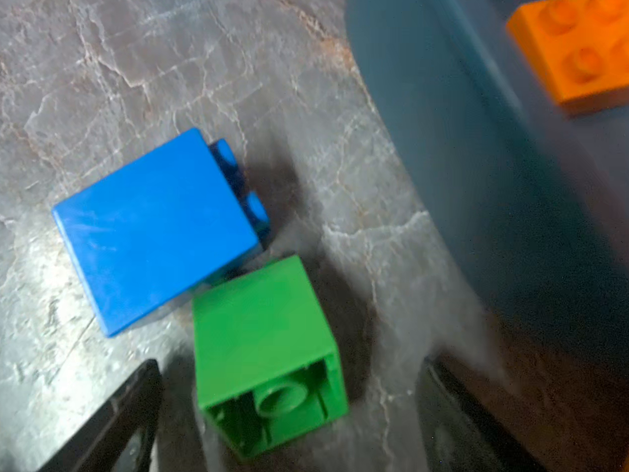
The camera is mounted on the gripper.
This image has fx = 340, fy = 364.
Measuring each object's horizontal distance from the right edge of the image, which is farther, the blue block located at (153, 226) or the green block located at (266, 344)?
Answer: the blue block
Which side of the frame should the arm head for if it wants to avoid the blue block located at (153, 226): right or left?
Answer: right
